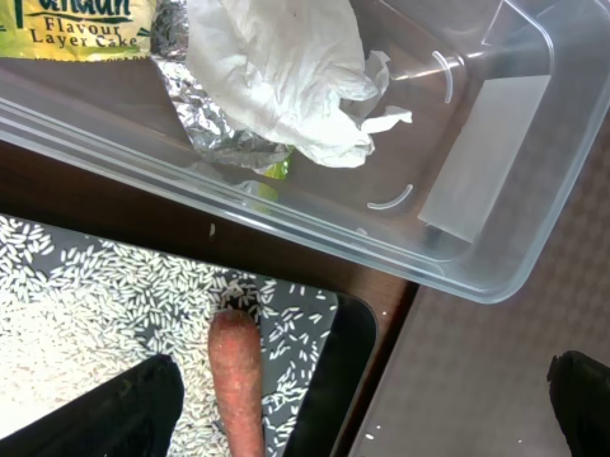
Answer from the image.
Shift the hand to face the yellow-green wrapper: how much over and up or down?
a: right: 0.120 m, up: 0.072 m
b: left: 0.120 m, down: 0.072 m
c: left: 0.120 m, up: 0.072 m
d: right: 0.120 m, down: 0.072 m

c

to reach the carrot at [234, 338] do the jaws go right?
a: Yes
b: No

b

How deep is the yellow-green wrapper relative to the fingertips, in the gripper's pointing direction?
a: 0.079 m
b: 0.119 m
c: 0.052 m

b

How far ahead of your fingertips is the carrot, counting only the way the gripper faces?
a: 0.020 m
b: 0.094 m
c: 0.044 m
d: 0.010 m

b

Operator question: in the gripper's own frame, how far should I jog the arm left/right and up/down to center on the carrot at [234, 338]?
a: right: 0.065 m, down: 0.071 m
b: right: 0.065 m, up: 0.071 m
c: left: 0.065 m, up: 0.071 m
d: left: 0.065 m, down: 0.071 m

d

